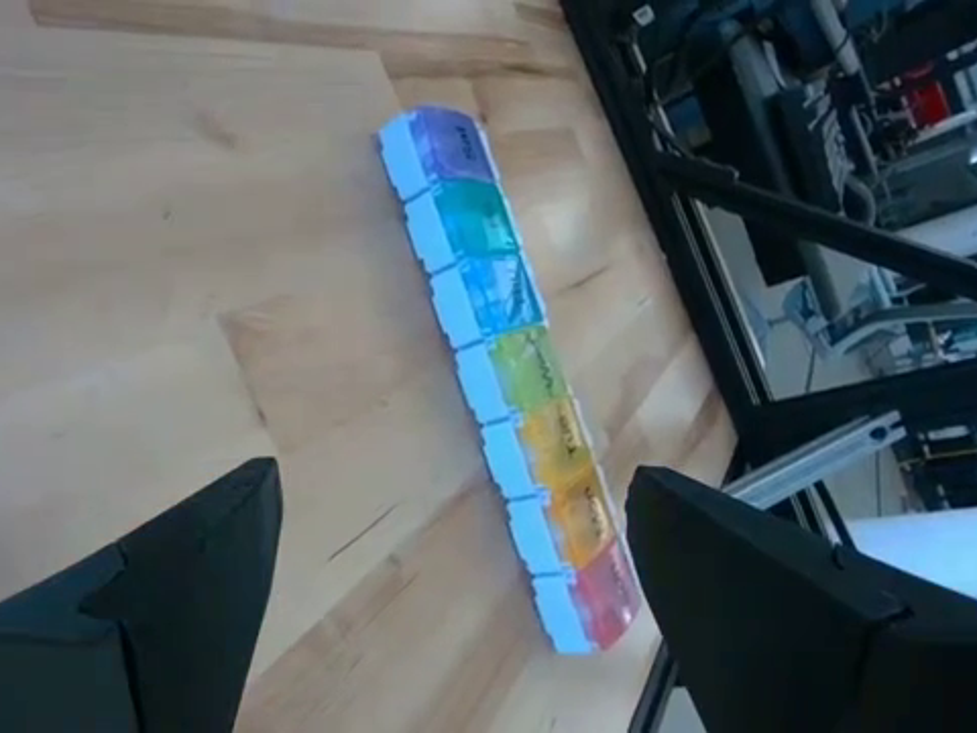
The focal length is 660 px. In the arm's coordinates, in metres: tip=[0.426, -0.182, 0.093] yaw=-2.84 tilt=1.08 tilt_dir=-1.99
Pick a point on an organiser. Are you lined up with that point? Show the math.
Organiser: pixel (513, 367)
Where the gripper would land if lowered vertically: (163, 534)
Offset right in the picture ≈ 0.126 m
Offset up in the picture ≈ 0.075 m
Picture right, in the arm's axes = (cos(yaw), sin(yaw)) = (cos(-2.84), sin(-2.84)) = (-0.955, -0.297)
Picture up, in the arm's axes = (-sin(yaw), cos(yaw)) = (0.297, -0.955)
Move = offset right × picture right + offset up × picture up = 0.126 × (-0.955, -0.297) + 0.075 × (0.297, -0.955) = (-0.098, -0.109) m
Goal = tip + move = (0.426, -0.182) + (-0.098, -0.109) = (0.328, -0.291) m
Distance to move = √((-0.098)² + (-0.109)²) = 0.147 m
Lined up (within 0.02 m)? 0.147 ≥ 0.02, so no
